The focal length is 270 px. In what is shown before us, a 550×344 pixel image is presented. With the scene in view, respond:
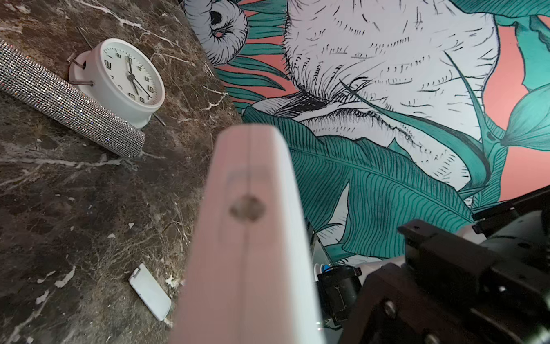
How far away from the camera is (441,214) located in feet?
2.466

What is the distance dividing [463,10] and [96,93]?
0.748 m

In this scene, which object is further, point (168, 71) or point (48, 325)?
point (168, 71)

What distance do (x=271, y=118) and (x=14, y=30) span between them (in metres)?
0.590

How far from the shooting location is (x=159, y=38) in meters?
0.551

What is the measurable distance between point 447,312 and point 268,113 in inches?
27.93

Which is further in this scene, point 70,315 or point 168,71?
point 168,71

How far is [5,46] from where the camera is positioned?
0.753 feet

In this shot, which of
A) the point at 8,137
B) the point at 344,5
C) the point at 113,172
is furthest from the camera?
the point at 344,5

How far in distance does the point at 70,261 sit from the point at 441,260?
295 millimetres

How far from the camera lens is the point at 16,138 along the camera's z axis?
0.248 metres

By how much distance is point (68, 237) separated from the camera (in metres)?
0.258

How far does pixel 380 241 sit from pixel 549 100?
480 mm

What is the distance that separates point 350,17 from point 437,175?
1.419 feet

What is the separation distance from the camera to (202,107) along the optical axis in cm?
58.5

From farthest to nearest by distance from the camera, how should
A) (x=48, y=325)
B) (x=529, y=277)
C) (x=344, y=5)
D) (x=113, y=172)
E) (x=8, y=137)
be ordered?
(x=344, y=5)
(x=113, y=172)
(x=8, y=137)
(x=48, y=325)
(x=529, y=277)

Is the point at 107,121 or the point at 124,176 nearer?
the point at 107,121

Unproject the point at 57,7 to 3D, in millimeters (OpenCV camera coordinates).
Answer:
(-304, -214, 349)

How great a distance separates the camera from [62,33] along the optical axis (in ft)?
1.120

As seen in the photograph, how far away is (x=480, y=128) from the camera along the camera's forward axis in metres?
0.675

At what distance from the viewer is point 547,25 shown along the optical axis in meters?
0.590

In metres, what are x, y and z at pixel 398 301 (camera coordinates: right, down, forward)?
(0.059, 0.058, 0.142)

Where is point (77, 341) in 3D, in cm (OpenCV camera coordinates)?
(-17.0, 13.5, 23.4)
